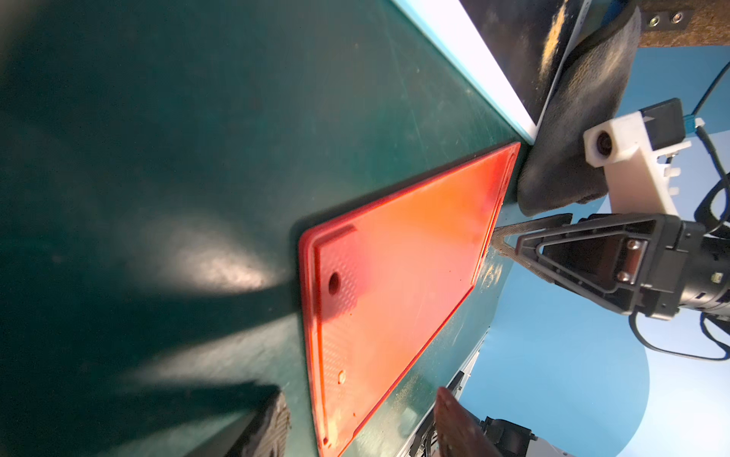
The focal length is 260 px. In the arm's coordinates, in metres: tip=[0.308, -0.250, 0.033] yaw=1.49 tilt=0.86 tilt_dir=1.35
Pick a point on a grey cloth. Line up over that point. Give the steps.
Grey cloth: at (559, 181)
Spot straight below the gripper: (327, 356)
Offset right in the image: about 0.270 m
Offset up in the image: about 0.004 m
Image right, in the arm's axes = (cos(yaw), sin(yaw)) = (cos(1.49), sin(1.49)) = (0.081, 0.997)
Image up, in the arm's axes = (-sin(yaw), cos(yaw)) = (-0.997, 0.081)
Move = offset right * image right + offset up * image up = 0.270 * (0.081, 0.997) + 0.004 * (-0.997, 0.081) = (0.018, 0.270) m
Target = tip + move = (0.308, -0.250) + (0.018, 0.270) = (0.326, 0.020) m
Length of the move = sqrt(0.018^2 + 0.270^2) = 0.271 m
Lined up before the move (within 0.02 m)? 0.271 >= 0.02, so no
